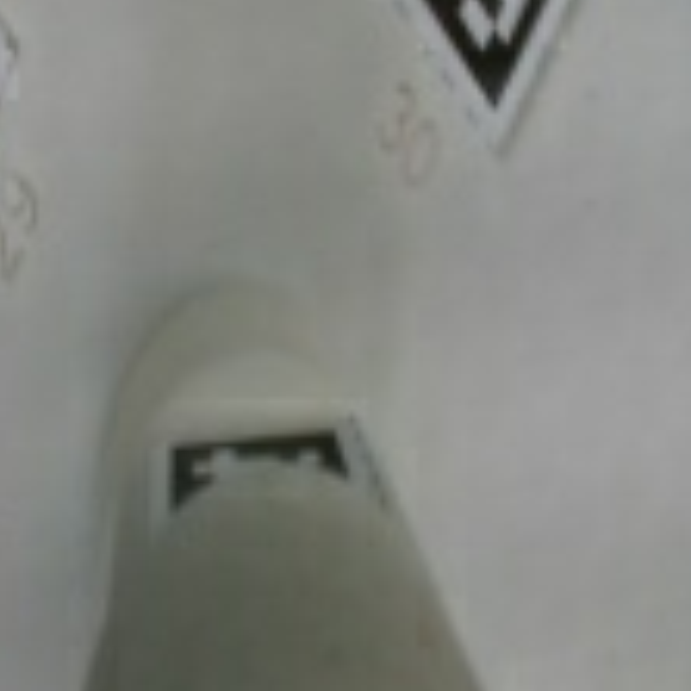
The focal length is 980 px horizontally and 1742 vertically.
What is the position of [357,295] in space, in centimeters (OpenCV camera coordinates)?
(0.2, -0.4, 15.3)

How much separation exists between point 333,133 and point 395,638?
7.6 cm

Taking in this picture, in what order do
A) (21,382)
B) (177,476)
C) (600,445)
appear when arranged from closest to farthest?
(177,476) → (21,382) → (600,445)

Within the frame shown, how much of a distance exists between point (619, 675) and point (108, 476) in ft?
0.288

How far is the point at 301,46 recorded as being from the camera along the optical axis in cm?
14.6

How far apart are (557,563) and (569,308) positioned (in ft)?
0.079

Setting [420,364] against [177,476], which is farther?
[420,364]

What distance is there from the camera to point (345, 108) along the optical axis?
0.487 ft

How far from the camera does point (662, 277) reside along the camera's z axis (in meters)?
0.163

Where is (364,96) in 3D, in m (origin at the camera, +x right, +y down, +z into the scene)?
(0.003, -0.021, 0.149)

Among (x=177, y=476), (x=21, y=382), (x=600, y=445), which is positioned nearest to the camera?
(x=177, y=476)

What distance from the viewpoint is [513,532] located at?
164mm

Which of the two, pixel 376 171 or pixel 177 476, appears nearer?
pixel 177 476

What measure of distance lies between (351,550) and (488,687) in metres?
0.083

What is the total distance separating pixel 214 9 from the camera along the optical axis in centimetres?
14.2

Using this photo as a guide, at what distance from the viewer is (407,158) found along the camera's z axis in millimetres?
151

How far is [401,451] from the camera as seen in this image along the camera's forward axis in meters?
0.158

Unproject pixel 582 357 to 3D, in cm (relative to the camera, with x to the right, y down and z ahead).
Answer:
(3.7, 0.1, 16.2)

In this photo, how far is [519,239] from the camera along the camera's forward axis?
15.7 cm

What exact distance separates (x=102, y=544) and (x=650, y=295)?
89 mm

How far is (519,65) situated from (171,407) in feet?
0.198

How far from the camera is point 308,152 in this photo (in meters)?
0.148
